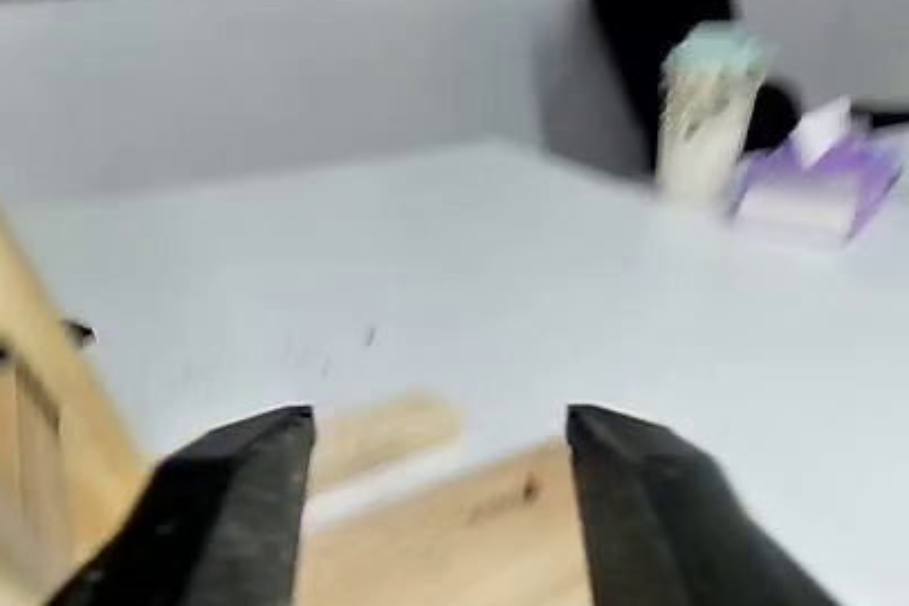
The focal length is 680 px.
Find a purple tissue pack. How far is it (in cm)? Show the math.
Location: (824, 200)
Edge pixels: (743, 169), (882, 197)
Apparent size = sqrt((882 - 743)**2 + (197 - 169)**2) = 142 px
Real size ~ 11.9 cm
Distance = focal length * real size / apparent size = 680 * 11.9 / 142 = 57.0 cm
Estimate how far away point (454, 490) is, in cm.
30.1
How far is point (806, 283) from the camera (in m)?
0.52
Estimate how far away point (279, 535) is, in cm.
8.5
